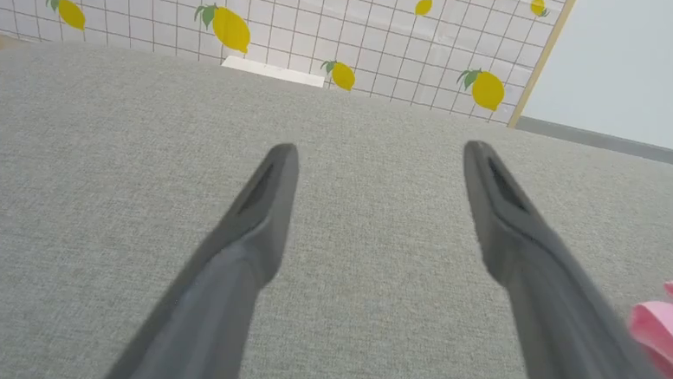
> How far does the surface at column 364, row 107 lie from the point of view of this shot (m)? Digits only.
0.416
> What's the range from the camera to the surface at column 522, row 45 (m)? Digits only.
0.857
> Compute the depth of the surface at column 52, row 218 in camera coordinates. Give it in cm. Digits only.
24.2
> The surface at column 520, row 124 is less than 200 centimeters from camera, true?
yes
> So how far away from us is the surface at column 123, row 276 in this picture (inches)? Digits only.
8.7
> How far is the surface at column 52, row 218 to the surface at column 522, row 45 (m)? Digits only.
0.889
